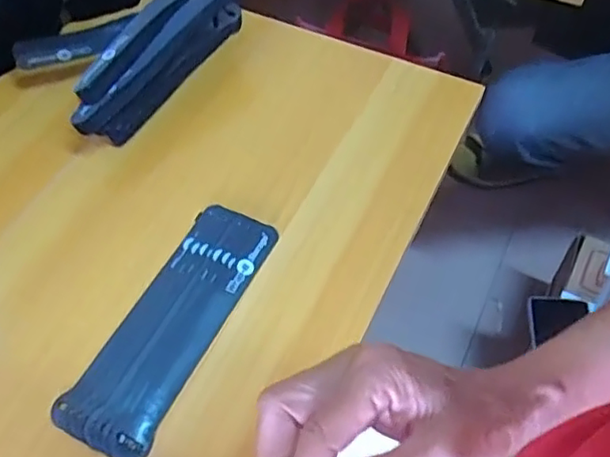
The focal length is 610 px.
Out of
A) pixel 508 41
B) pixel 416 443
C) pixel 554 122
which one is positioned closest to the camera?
pixel 416 443

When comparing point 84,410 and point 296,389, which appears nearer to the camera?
point 296,389

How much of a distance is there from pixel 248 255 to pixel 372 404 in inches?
9.72

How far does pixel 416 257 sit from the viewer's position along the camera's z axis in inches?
39.34

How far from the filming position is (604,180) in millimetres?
969

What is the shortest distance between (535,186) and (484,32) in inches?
14.87

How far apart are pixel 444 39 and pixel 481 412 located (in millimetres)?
1142

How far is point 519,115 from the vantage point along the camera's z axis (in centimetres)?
70.8

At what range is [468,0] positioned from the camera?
1149mm

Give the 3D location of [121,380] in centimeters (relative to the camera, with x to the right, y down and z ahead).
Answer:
(-12.7, 10.5, 42.4)

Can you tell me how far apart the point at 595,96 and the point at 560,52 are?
1.740 ft

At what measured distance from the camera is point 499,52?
1267mm

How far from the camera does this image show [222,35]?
0.629 meters

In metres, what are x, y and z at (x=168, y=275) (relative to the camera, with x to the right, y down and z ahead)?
(-0.106, 0.036, 0.475)

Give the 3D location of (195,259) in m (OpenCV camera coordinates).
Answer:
(-0.085, 0.024, 0.479)

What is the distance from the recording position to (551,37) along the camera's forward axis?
1.139m

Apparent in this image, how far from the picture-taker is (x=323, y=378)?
269mm

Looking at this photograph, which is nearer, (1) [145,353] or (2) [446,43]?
(1) [145,353]

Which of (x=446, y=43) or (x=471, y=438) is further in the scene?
(x=446, y=43)

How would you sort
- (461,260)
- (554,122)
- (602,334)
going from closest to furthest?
1. (602,334)
2. (554,122)
3. (461,260)

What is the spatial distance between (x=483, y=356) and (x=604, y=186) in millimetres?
341

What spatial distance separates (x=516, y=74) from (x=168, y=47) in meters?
0.433

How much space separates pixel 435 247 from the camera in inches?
40.23
